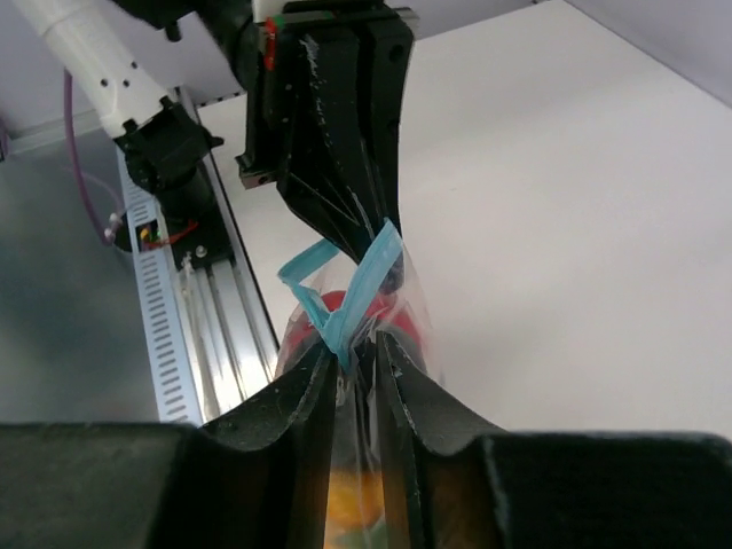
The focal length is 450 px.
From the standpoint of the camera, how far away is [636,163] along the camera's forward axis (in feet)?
1.914

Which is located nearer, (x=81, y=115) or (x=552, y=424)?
(x=552, y=424)

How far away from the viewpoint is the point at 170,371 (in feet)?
1.514

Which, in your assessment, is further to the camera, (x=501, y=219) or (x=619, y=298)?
(x=501, y=219)

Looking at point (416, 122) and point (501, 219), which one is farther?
point (416, 122)

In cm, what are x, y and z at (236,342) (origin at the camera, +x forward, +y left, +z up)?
(47.6, 13.7, -7.2)

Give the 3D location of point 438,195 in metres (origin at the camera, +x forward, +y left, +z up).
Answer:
(0.576, -0.093, 0.101)

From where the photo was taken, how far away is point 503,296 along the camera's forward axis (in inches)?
19.10

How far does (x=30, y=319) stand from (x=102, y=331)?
0.319 ft

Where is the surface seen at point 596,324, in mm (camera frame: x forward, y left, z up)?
(457, -237, -52)

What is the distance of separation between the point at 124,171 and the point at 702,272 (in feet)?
2.459

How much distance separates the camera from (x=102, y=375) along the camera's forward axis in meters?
0.466

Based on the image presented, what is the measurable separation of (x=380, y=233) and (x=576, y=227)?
0.404m

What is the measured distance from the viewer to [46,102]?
69.6 cm

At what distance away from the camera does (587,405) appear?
412 mm

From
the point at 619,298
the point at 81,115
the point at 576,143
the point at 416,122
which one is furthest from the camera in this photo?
the point at 81,115

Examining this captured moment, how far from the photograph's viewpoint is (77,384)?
1.515 ft

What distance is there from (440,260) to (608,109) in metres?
0.374

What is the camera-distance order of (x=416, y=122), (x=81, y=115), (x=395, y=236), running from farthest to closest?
1. (x=81, y=115)
2. (x=416, y=122)
3. (x=395, y=236)

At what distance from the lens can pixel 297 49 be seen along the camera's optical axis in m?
0.181

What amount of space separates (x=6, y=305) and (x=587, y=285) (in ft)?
2.193

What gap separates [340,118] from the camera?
196 mm

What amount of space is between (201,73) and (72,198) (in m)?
0.302
